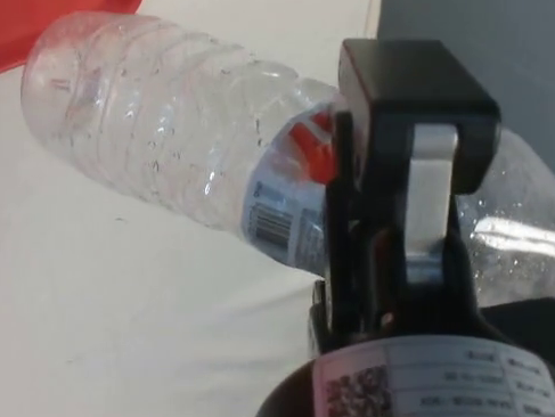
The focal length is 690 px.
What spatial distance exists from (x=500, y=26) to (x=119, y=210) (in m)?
0.49

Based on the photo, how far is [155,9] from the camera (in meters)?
0.47

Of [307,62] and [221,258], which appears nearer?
[307,62]

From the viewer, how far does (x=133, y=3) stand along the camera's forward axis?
0.44m

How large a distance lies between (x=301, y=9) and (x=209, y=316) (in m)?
0.34

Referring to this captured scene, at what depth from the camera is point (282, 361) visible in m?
0.94

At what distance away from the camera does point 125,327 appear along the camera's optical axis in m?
0.66

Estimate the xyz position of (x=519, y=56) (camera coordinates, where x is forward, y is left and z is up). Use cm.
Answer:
(85.8, -29.2, 18.3)

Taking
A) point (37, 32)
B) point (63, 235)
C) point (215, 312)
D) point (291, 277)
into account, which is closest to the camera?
point (37, 32)

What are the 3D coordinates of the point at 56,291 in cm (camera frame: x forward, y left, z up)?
(56.9, 18.3, -6.8)

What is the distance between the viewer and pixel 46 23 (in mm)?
421

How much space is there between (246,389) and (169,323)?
0.26 metres

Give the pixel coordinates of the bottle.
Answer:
(163,140)

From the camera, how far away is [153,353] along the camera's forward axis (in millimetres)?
720

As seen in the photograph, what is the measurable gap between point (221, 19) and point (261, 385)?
57.4cm

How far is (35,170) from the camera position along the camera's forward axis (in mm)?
486

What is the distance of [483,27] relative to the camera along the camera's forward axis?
786 mm

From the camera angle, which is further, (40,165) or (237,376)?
(237,376)
